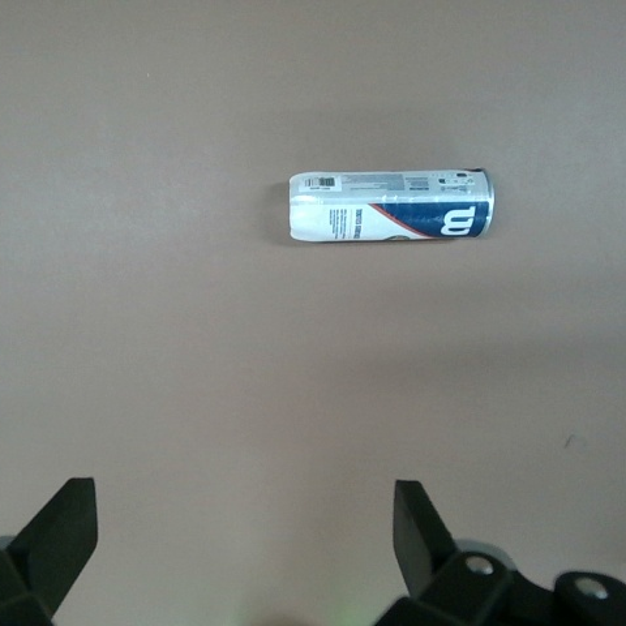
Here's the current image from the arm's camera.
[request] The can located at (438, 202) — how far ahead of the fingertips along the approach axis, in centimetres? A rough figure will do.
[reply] Still 37 centimetres.
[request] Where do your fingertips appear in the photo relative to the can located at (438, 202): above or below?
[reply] The fingertips appear below the can located at (438, 202) in the photo.
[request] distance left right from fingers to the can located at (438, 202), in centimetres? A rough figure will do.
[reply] It comes to 18 centimetres right.
